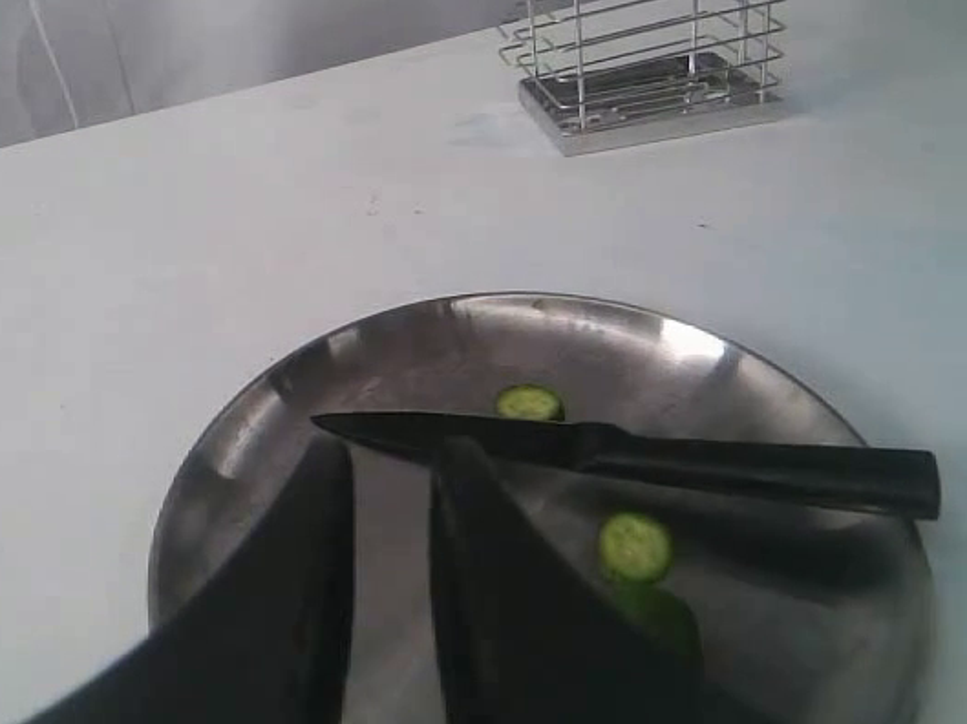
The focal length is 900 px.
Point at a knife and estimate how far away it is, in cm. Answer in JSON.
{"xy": [675, 465], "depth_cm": 31.0}
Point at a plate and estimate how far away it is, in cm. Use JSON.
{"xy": [403, 315], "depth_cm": 42.1}
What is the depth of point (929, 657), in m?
0.262
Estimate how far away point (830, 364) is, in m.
0.379
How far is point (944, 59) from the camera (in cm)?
67.1
